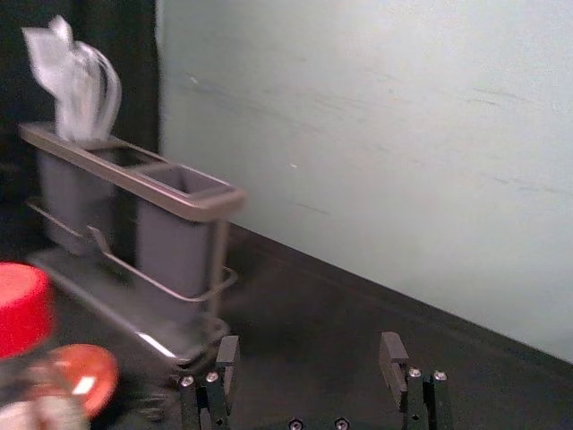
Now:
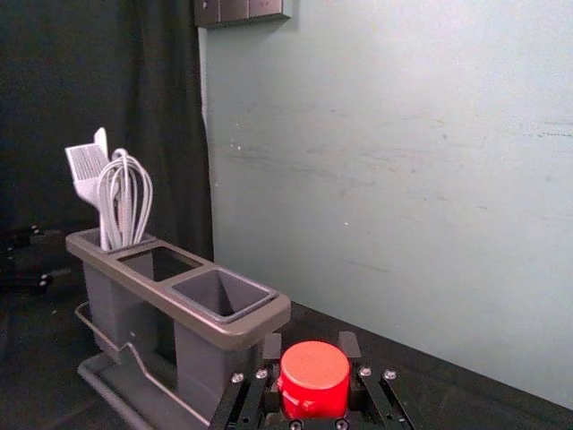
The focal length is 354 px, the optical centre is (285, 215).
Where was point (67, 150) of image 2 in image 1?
[28, 32]
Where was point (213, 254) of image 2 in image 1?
hidden
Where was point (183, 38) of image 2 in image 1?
out of view
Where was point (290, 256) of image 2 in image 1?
hidden
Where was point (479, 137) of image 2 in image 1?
[420, 95]
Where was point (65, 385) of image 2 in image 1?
hidden
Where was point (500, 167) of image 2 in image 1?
[433, 124]
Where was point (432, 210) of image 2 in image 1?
[372, 158]
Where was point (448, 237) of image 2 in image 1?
[382, 185]
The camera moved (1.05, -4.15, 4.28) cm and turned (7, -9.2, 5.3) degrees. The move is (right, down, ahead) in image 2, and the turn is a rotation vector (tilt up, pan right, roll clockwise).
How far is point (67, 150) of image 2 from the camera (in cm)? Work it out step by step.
Same point in image 1: (28, 32)
Lens distortion: small
With the camera's turn undone = (28, 32) rotated by (-7, 9.2, -5.3) degrees = (104, 116)
Shift in x = 104 - 67 = 37 px
Pixels from centre = 104 - 285 = -181 px
Depth = (focal length * move right - pixels from centre * move ahead) / shift = (354 * 1.05 - (-181) * 4.28) / 37 = (371.7 - (-774.68)) / 37 = 1146.38 / 37 = 31.0 cm
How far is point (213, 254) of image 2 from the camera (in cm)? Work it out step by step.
Same point in image 1: hidden, so can't triangulate
Depth by eye ~ 106.4 cm
